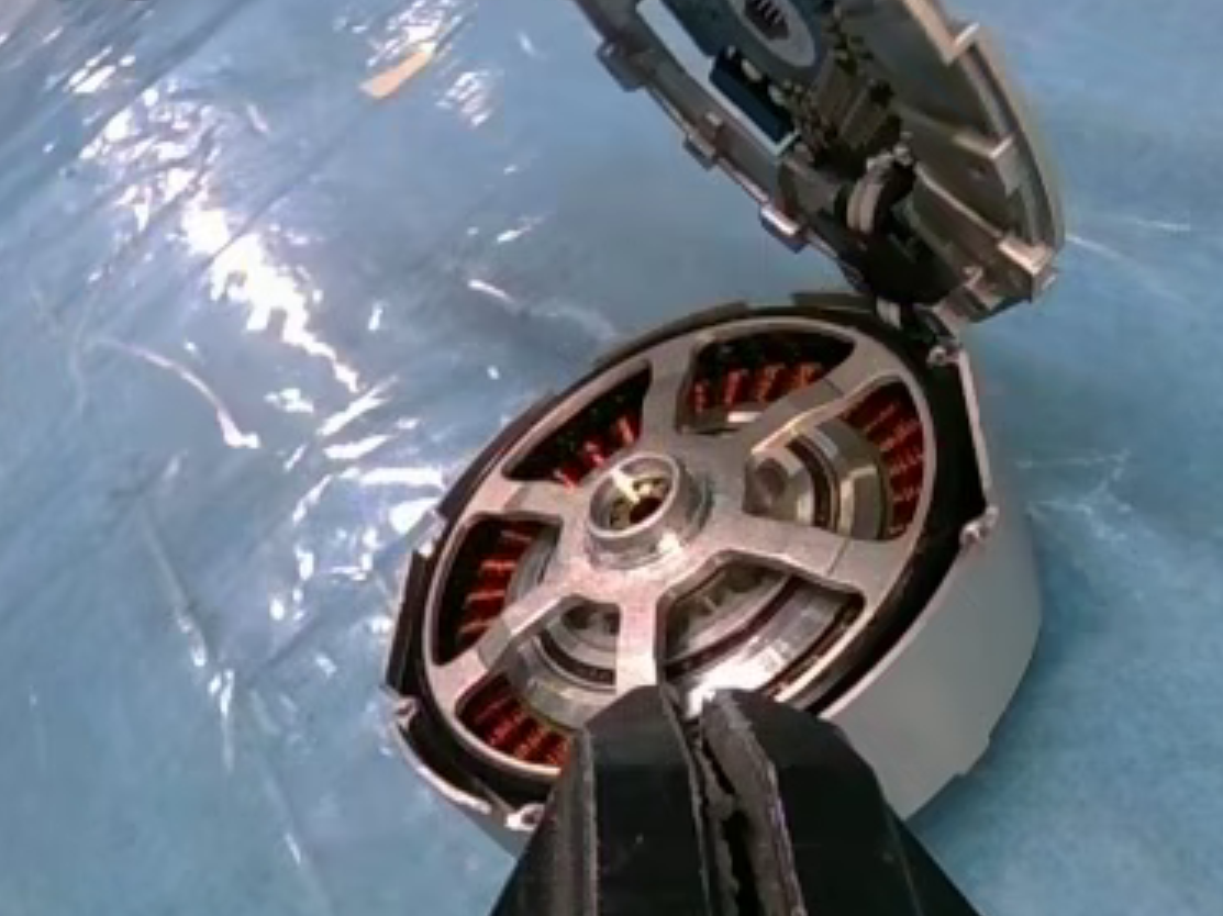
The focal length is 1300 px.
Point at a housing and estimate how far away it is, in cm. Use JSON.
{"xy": [954, 660], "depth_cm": 14.9}
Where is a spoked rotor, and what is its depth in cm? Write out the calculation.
Position in the image: (664, 538)
Edges: (433, 611), (924, 458)
Span in pixels = √((924 − 433)² + (611 − 458)²) = 514 px
True span ≈ 7.0 cm
Distance = focal length × true span ÷ span in pixels = 1300 × 7.0 ÷ 514 = 17.7 cm
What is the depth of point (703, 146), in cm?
18.1
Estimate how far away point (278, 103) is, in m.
0.442
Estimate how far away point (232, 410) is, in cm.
32.7
